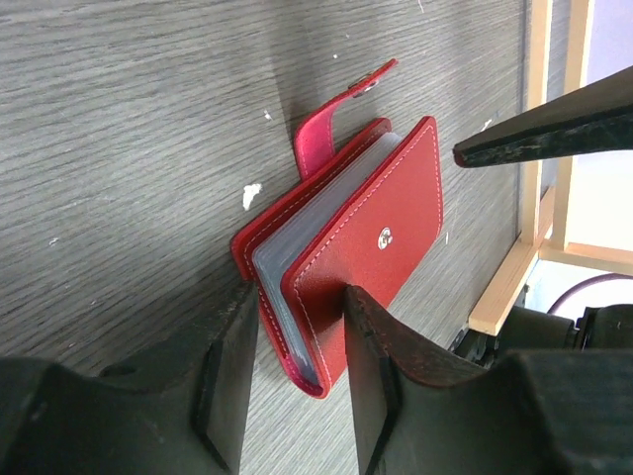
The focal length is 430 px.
Which sits further from the lens, the point at column 548, row 62 or the point at column 158, row 139? the point at column 548, row 62
Depth to the point at column 140, row 228, please. A rough figure will do. Don't use digits. eleven centimetres
Check the photo: how much farther is the point at column 600, row 223 than the point at column 505, row 169? A rough figure will do. Don't use digits. twenty-three centimetres
